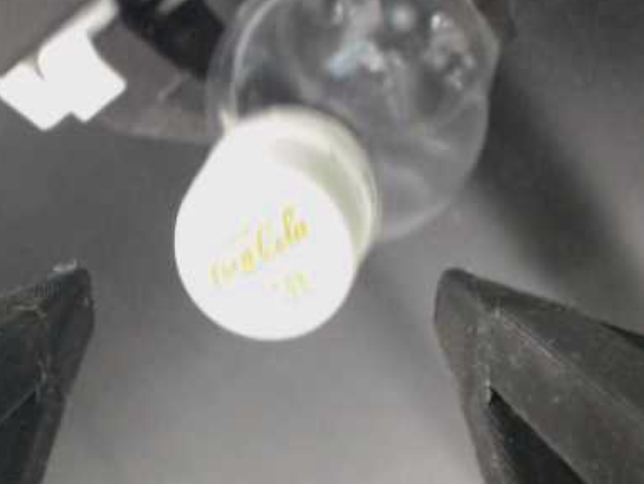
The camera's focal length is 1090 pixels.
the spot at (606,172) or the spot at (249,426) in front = the spot at (606,172)
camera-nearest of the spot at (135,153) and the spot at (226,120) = the spot at (226,120)
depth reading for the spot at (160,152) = 0.373 meters
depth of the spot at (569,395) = 0.114 meters
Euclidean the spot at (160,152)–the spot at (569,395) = 0.275 meters
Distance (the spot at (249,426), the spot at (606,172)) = 0.159 meters
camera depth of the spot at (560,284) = 0.361 meters
